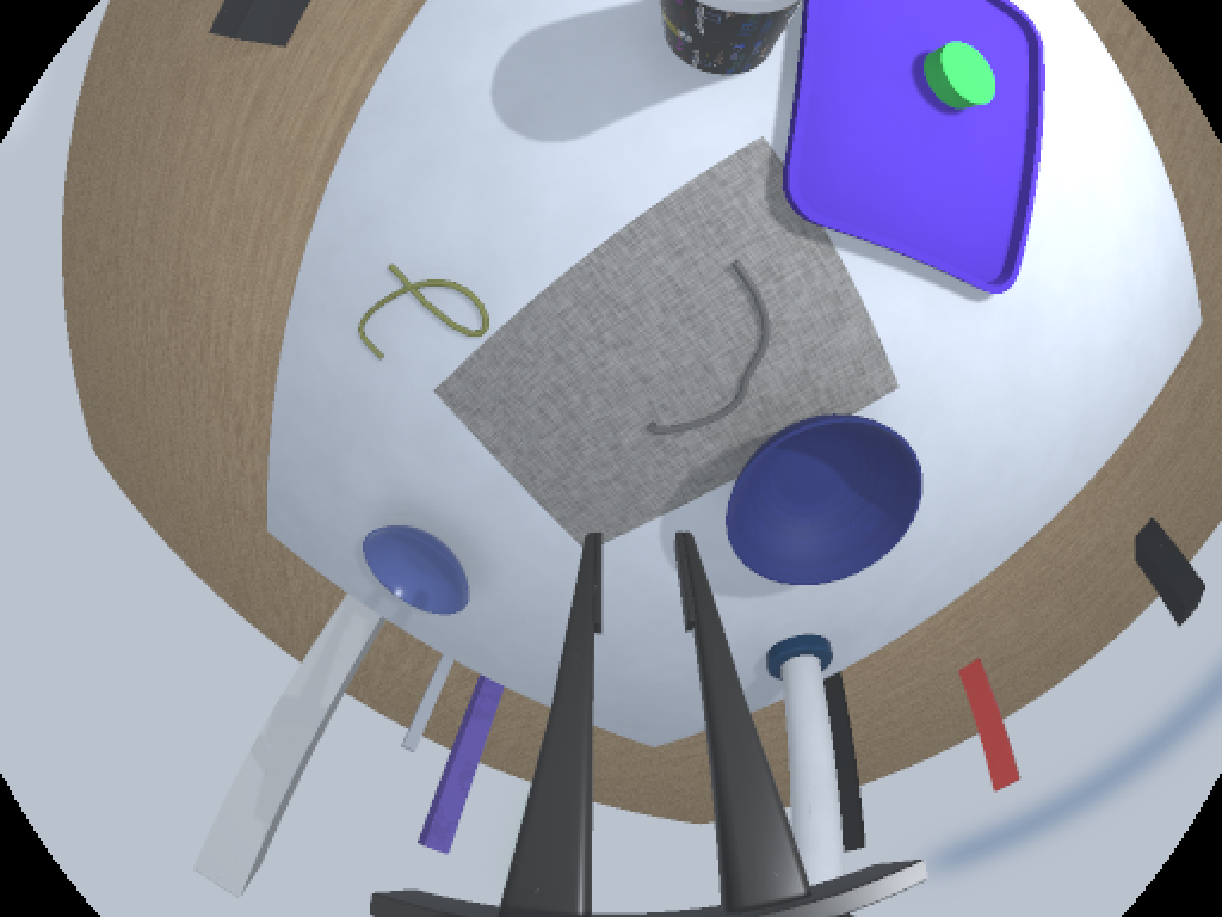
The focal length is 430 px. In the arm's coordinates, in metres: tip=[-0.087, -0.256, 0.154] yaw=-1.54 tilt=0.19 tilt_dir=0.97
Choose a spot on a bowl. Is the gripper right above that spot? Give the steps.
Bowl: pixel (824, 500)
Spot straight below the gripper: (663, 347)
Offset right in the picture ≈ 0.158 m
Offset up in the picture ≈ -0.125 m
Picture right, in the arm's axes = (cos(yaw), sin(yaw)) = (cos(-1.54), sin(-1.54)) = (0.031, -1.000)
Picture up, in the arm's axes = (-sin(yaw), cos(yaw)) = (1.000, 0.031)
Move = offset right * picture right + offset up * picture up = 0.158 * (0.031, -1.000) + (-0.125) * (1.000, 0.031) = (-0.120, -0.162) m
Goal = tip + move = (-0.087, -0.256) + (-0.120, -0.162) = (-0.207, -0.418) m
Length of the move = sqrt((-0.120)^2 + (-0.162)^2) = 0.202 m
Lined up (within 0.02 m)? 0.202 >= 0.02, so no
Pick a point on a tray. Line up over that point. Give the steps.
Tray: pixel (912, 139)
Spot straight below the gripper: (663, 347)
Offset right in the picture ≈ 0.175 m
Offset up in the picture ≈ 0.187 m
Picture right, in the arm's axes = (cos(yaw), sin(yaw)) = (cos(-1.54), sin(-1.54)) = (0.031, -1.000)
Picture up, in the arm's axes = (-sin(yaw), cos(yaw)) = (1.000, 0.031)
Move = offset right * picture right + offset up * picture up = 0.175 * (0.031, -1.000) + 0.187 * (1.000, 0.031) = (0.192, -0.169) m
Goal = tip + move = (-0.087, -0.256) + (0.192, -0.169) = (0.105, -0.425) m
Length of the move = sqrt(0.192^2 + (-0.169)^2) = 0.256 m
Already lined up (within 0.02 m)? 0.256 >= 0.02, so no
